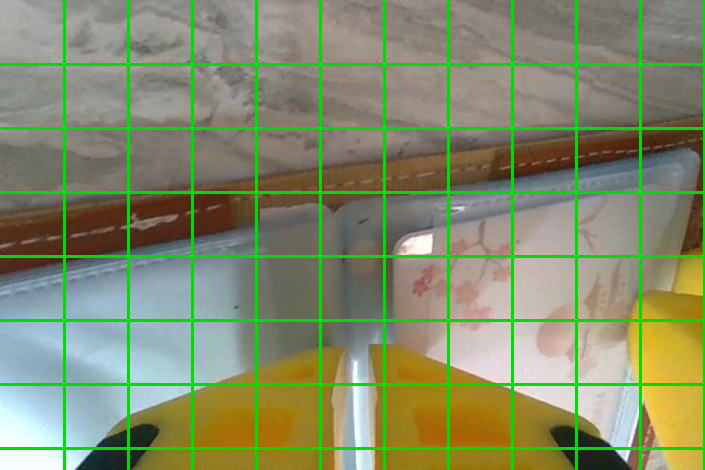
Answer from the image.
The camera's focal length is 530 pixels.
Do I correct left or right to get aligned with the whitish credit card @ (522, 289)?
Right
